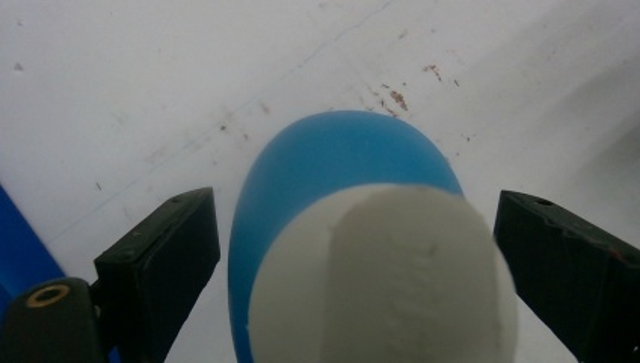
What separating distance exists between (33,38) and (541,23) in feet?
1.20

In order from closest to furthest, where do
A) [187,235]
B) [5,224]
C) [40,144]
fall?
[187,235], [5,224], [40,144]

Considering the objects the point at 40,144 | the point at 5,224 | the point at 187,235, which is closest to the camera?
the point at 187,235

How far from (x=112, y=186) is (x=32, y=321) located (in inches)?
7.78

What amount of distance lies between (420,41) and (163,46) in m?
0.18

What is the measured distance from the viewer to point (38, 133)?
0.23m

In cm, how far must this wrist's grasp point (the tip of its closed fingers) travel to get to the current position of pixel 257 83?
15.0

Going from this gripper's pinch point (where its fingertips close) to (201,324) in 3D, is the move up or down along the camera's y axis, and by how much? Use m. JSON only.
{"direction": "down", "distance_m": 0.089}

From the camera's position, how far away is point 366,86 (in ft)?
0.77

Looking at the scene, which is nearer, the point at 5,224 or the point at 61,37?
the point at 5,224

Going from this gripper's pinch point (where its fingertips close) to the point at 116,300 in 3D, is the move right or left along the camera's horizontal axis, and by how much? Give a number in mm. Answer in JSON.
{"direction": "left", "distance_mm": 49}

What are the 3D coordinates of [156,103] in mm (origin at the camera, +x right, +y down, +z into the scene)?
(-115, -55, 228)

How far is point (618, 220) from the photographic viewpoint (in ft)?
0.76

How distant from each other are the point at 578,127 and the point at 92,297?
295mm

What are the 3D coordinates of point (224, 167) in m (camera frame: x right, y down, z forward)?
(-0.066, -0.010, 0.227)

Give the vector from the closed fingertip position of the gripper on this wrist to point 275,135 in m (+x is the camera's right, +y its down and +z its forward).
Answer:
(-0.041, -0.040, 0.115)

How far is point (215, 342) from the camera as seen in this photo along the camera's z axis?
8.67 inches

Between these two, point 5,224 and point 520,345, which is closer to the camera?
point 5,224

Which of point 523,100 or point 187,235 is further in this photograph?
point 523,100

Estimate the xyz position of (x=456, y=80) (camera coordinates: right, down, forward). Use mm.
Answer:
(98, -73, 235)

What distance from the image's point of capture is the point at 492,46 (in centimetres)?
23.7

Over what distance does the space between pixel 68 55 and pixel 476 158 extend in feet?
0.98

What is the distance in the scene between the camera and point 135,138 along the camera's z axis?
0.23 m

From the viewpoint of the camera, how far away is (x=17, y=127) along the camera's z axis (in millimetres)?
225

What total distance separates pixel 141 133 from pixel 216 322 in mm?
140

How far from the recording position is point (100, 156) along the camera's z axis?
22.5 cm

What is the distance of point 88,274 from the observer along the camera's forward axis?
21.9 centimetres
